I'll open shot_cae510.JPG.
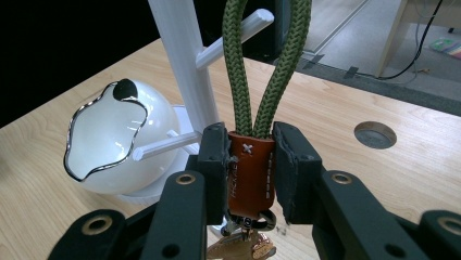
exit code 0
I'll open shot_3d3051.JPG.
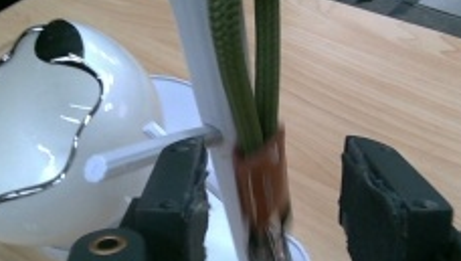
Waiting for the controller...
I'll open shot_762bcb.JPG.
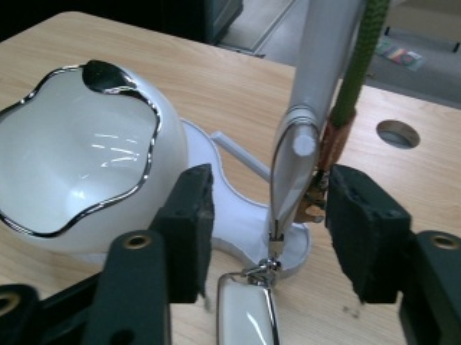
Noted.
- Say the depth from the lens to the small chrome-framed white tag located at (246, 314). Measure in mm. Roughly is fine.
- Approx. 202mm
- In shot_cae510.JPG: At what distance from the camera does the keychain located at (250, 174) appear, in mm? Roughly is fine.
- Approx. 94mm
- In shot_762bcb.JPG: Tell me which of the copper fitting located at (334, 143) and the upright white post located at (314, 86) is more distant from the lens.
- The copper fitting
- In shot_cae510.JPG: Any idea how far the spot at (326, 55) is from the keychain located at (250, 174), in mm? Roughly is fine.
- Approx. 1783mm
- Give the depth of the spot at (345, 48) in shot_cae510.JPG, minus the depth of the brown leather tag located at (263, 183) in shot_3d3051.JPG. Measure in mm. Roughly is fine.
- 1561mm
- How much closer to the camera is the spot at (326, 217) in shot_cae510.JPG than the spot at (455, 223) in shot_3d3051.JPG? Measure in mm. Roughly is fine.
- 192mm
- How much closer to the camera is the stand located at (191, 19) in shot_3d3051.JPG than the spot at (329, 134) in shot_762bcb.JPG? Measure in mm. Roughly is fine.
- 37mm
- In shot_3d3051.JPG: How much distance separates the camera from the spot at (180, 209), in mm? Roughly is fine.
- Approx. 73mm
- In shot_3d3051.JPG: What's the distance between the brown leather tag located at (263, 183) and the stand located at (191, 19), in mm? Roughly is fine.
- Approx. 49mm
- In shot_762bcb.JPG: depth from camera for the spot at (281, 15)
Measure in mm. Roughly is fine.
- Approx. 2062mm
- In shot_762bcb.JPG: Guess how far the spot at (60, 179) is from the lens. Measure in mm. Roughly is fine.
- Approx. 266mm
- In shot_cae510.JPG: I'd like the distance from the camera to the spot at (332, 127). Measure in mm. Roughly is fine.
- Approx. 330mm
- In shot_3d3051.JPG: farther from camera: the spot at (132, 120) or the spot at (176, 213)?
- The spot at (132, 120)
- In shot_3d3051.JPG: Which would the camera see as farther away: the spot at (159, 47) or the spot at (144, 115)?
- The spot at (159, 47)
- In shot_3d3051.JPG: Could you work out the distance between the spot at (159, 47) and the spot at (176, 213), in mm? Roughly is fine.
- Approx. 378mm
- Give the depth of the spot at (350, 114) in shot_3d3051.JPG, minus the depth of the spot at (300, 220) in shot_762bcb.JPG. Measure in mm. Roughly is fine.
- 98mm
